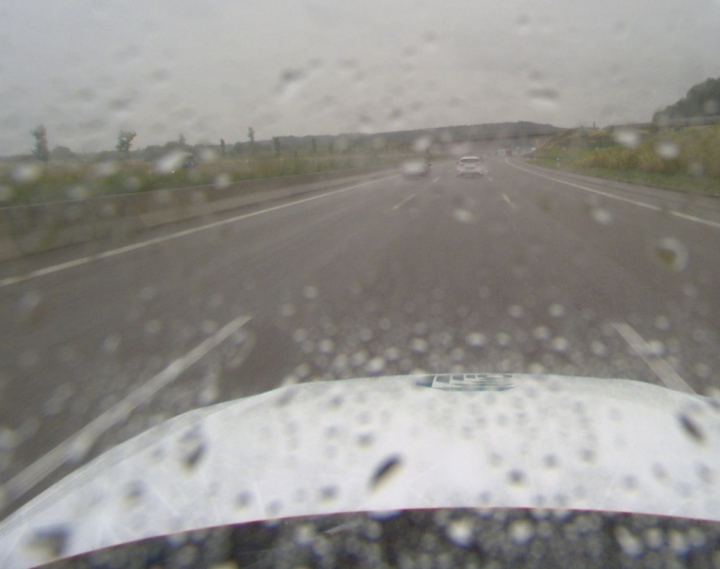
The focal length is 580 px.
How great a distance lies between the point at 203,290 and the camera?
7463mm

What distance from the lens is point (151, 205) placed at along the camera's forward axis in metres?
14.1

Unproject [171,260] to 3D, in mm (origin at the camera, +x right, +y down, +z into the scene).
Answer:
(-2735, -424, 9512)

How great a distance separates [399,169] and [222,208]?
64.5 ft

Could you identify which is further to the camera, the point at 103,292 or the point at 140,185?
the point at 140,185

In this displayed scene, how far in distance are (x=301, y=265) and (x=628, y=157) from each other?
119 ft

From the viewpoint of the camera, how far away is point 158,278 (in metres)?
8.28

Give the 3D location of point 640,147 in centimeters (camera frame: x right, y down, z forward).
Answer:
(2024, -937, 3864)

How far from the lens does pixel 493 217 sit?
46.1 feet

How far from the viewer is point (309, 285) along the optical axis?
733 centimetres

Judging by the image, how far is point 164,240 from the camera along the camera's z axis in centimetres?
1204

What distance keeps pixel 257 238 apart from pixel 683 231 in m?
8.05

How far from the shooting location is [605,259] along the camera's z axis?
8.03 meters

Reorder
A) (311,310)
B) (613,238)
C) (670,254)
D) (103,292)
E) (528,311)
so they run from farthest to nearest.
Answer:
1. (613,238)
2. (670,254)
3. (103,292)
4. (311,310)
5. (528,311)

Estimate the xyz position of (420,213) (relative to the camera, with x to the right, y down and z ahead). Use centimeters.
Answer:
(167, -184, 1538)

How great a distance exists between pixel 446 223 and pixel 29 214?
25.1 ft

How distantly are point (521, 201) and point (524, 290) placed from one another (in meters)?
12.4

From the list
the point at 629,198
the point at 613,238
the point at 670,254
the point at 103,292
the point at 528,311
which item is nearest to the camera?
the point at 528,311

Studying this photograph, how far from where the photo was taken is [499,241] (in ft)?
32.5

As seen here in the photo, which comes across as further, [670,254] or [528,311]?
[670,254]

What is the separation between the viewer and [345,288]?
7039 mm

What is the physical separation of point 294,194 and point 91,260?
14.4 m
